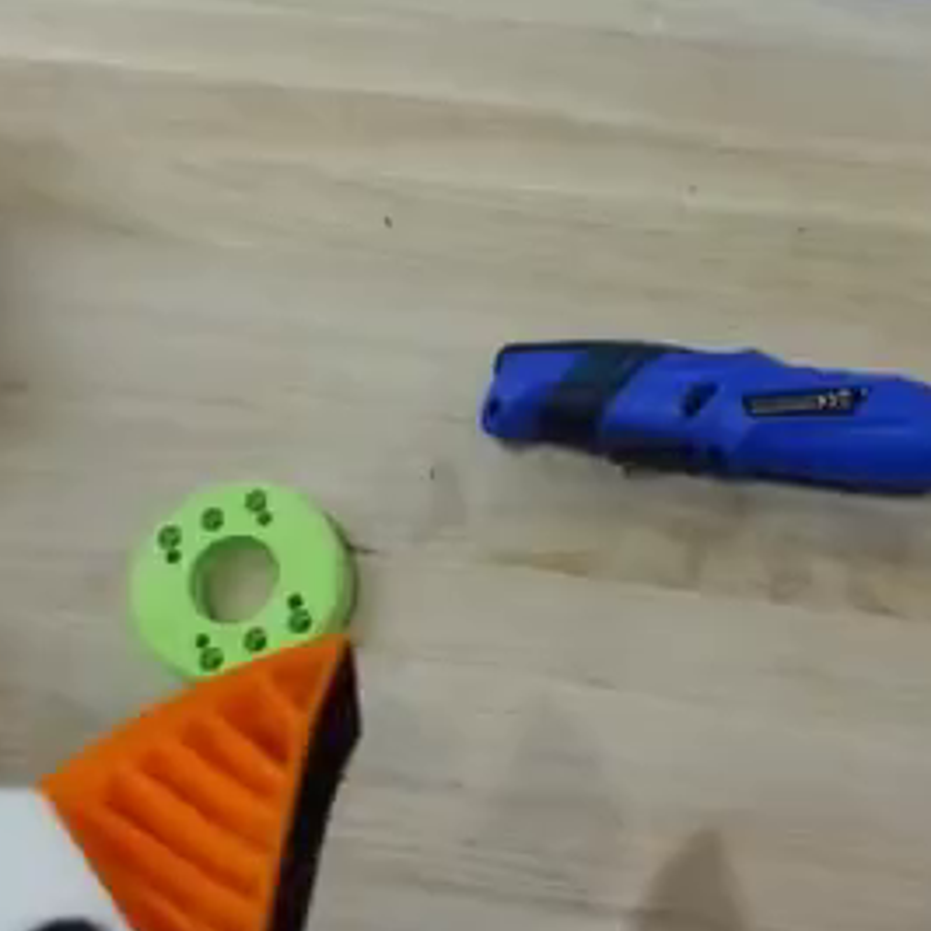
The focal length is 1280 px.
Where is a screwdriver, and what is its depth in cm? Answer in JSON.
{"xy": [729, 418], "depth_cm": 51.2}
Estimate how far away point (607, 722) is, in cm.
52.2
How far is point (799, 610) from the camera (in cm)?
53.1
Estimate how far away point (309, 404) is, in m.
0.568
